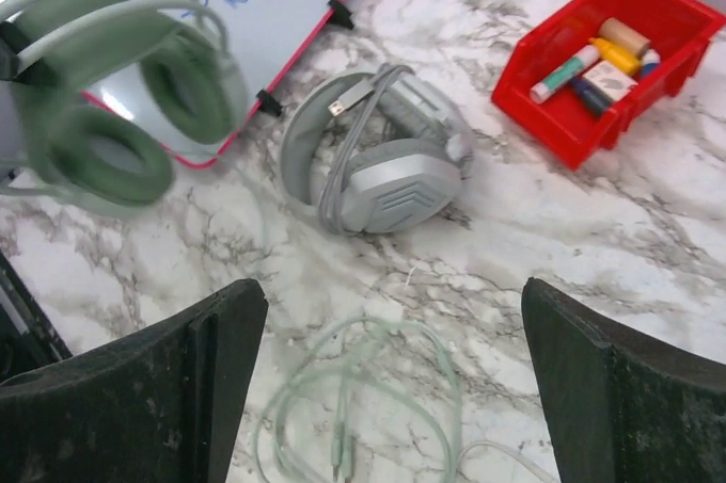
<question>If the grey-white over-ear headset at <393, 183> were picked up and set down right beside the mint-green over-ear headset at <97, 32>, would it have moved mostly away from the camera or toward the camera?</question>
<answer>Toward the camera.</answer>
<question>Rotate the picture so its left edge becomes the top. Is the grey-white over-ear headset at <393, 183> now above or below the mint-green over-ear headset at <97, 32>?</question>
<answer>Below.</answer>
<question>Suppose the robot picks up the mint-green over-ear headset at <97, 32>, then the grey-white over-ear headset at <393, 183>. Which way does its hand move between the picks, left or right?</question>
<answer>Right.</answer>
